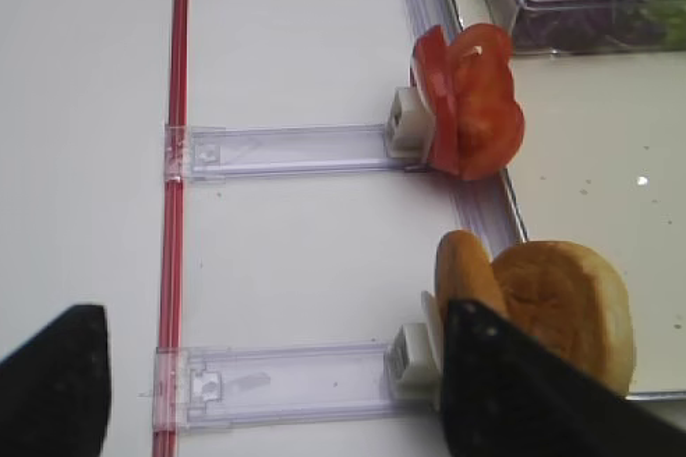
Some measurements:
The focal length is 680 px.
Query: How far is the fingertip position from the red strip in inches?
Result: 10.3
